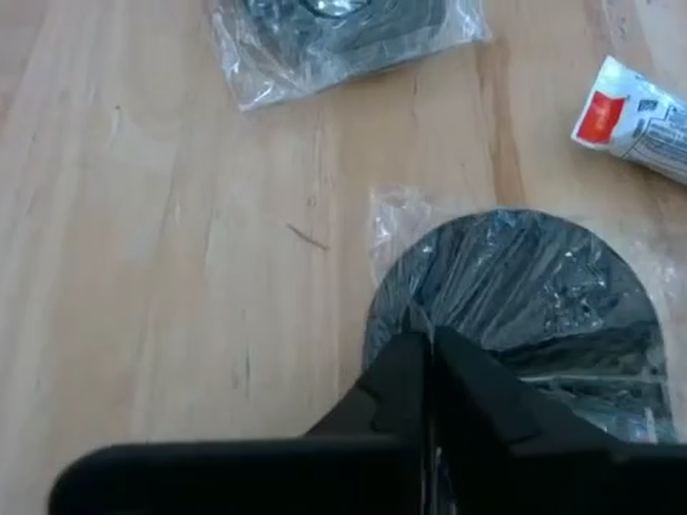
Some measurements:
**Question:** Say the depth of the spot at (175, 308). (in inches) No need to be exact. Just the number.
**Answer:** 5

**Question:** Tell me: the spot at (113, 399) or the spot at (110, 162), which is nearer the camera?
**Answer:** spot at (113, 399)

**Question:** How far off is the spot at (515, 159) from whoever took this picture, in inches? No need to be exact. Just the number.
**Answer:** 6

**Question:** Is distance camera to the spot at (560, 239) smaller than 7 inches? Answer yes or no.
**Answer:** Yes

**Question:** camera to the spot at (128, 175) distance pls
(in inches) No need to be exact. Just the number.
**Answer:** 5

